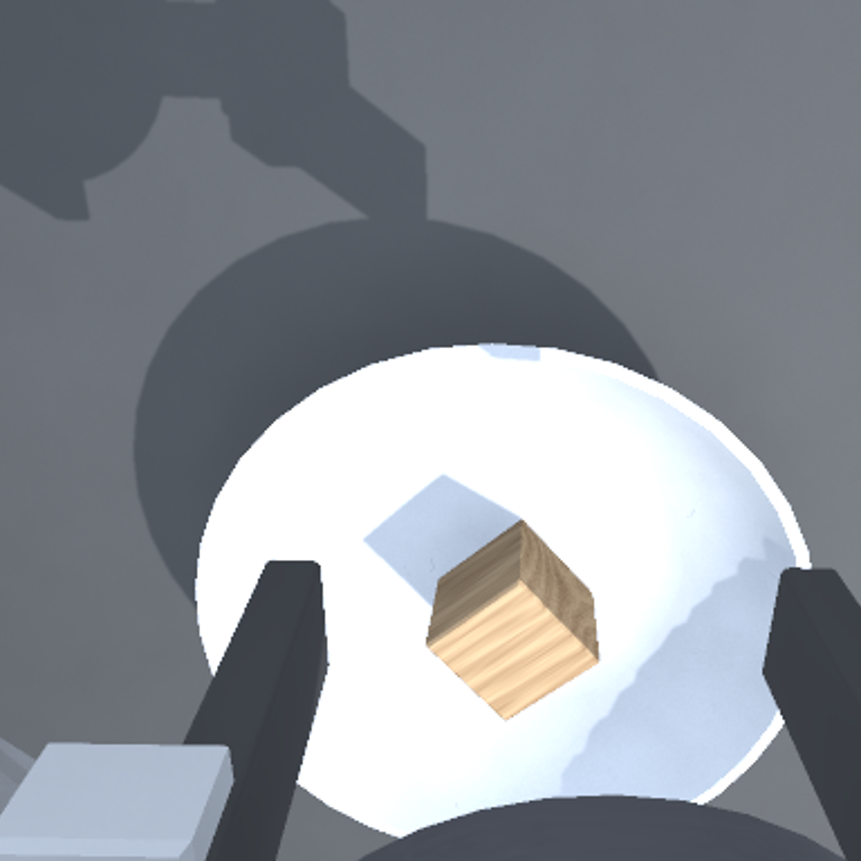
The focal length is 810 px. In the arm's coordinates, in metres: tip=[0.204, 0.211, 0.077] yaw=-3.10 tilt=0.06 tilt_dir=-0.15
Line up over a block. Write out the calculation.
Block: at (514, 622)
Where the gripper would land: (544, 402)
Gap right in the picture ≈ -0.006 m
Gap up in the picture ≈ -0.053 m
Picture right, in the arm's axes = (cos(yaw), sin(yaw)) = (cos(-3.10), sin(-3.10)) = (-0.999, -0.042)
Picture up, in the arm's axes = (-sin(yaw), cos(yaw)) = (0.042, -0.999)
Move = gap right × picture right + gap up × picture up = -0.006 × (-0.999, -0.042) + (-0.053) × (0.042, -0.999) = (0.004, 0.053) m
Target = tip + move = (0.204, 0.211) + (0.004, 0.053) = (0.208, 0.264) m
Distance to move = √(0.004² + 0.053²) = 0.053 m
Already lined up (within 0.02 m)? 0.053 ≥ 0.02, so no
